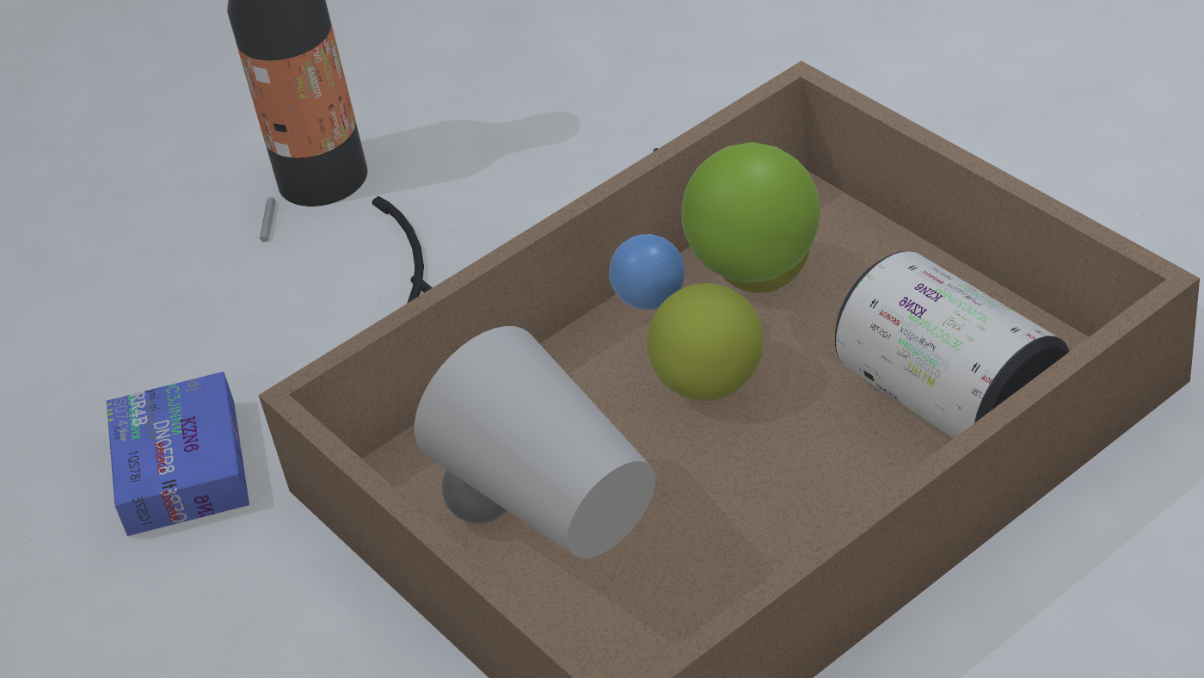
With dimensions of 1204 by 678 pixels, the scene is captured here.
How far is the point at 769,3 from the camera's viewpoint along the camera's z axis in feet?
4.775

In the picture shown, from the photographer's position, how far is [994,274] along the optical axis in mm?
1207

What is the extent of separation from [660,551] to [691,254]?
239mm

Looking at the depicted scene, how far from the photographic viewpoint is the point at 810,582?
0.975m

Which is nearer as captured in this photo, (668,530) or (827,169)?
(668,530)

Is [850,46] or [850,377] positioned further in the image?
[850,46]

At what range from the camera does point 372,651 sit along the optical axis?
1066 mm

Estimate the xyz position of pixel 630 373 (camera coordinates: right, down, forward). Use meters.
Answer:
(0.016, 0.020, 1.191)

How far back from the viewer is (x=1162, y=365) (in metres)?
1.105

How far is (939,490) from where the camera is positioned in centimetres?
101.4

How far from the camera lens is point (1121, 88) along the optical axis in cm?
133.6

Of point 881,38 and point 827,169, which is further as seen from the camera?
point 881,38

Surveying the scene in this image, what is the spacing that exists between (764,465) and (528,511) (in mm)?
163

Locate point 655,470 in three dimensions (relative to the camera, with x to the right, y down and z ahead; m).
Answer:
(0.029, 0.071, 1.132)

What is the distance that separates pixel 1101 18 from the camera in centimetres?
139.4

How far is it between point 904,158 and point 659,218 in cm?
14.8

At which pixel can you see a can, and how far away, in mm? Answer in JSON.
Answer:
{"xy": [938, 342], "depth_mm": 1081}

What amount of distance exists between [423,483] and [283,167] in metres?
0.286
